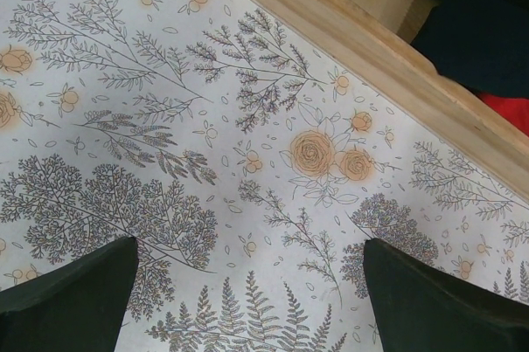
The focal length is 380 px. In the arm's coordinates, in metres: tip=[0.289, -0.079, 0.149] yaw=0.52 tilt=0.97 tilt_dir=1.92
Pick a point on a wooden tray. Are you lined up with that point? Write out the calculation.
Wooden tray: at (359, 37)
Spot straight below the gripper: (206, 238)
Gap right in the image ≈ 0.108 m
Gap up in the image ≈ 0.155 m
Image right, in the arm's axes = (cos(yaw), sin(yaw)) = (cos(0.52), sin(0.52)) = (0.868, 0.497)
Image up, in the arm's axes = (-sin(yaw), cos(yaw)) = (-0.497, 0.868)
Move = gap right × image right + gap up × image up = 0.108 × (0.868, 0.497) + 0.155 × (-0.497, 0.868) = (0.017, 0.188) m
New position = tip + move = (0.289, -0.079) + (0.017, 0.188) = (0.306, 0.109) m
Distance to move = √(0.017² + 0.188²) = 0.189 m
Lined up (within 0.02 m)? 0.189 ≥ 0.02, so no
